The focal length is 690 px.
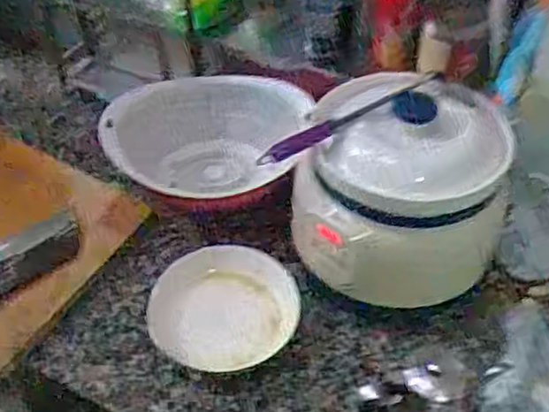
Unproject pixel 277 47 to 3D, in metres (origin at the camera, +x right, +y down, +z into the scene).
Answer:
(0.004, -0.232, 1.005)

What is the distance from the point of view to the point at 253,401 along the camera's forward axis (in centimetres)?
75.8

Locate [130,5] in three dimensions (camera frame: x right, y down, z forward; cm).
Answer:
(-22.9, -31.8, 108.1)

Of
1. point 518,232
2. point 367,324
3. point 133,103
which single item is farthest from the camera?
point 133,103

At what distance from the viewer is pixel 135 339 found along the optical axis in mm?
801

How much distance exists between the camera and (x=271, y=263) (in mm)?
840

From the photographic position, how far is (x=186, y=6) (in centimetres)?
105.3

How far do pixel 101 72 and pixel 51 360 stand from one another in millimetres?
497

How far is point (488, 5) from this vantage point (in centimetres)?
82.7

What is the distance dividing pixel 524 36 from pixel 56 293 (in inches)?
24.77

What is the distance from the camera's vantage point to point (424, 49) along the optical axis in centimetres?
91.2

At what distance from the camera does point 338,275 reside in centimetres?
81.8

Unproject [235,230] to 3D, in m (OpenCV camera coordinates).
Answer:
(-0.049, 0.030, 0.856)

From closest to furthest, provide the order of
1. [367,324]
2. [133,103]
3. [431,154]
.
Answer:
[431,154]
[367,324]
[133,103]

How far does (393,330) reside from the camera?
0.80 metres

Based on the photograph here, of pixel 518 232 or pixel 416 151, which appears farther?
pixel 518 232

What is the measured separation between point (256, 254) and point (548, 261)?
39.1cm

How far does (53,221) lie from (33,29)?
1.128 feet

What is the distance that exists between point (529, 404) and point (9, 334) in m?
0.60

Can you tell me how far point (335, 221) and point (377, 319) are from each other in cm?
14.9

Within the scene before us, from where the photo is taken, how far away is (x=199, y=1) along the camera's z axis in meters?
1.04

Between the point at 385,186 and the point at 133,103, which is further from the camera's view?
the point at 133,103

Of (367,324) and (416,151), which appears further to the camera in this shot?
(367,324)
